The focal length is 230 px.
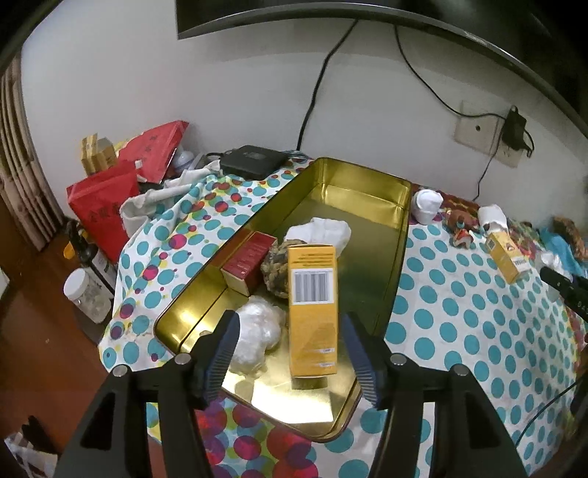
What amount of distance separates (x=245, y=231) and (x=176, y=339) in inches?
4.97

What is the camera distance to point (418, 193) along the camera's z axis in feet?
0.955

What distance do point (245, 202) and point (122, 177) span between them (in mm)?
221

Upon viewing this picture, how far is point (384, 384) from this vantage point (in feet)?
0.206

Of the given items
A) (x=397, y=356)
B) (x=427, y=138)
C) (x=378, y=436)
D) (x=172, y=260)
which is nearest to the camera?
(x=397, y=356)

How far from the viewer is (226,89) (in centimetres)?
37.1

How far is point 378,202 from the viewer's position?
0.332 metres

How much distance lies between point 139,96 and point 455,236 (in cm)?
80.3

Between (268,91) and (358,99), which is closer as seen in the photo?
(358,99)

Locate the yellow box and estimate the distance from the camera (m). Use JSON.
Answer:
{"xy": [312, 305], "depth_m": 0.131}

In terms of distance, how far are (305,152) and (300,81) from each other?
0.503ft

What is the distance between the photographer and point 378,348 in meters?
0.080

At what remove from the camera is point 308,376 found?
12.2cm

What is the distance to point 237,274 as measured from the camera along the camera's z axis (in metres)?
0.201

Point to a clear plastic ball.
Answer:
(257,331)

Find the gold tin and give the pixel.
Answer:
(401, 235)

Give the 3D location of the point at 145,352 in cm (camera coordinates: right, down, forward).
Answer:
(-14.5, 9.9, 17.6)

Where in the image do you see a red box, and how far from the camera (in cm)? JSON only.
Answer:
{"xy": [248, 263], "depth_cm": 20.9}

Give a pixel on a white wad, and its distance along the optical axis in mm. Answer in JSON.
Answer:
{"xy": [320, 232], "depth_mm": 234}

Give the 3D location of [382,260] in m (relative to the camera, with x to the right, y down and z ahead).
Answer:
(0.111, 0.008, 0.254)

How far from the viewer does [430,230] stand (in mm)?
294

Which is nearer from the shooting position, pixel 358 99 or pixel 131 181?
pixel 131 181
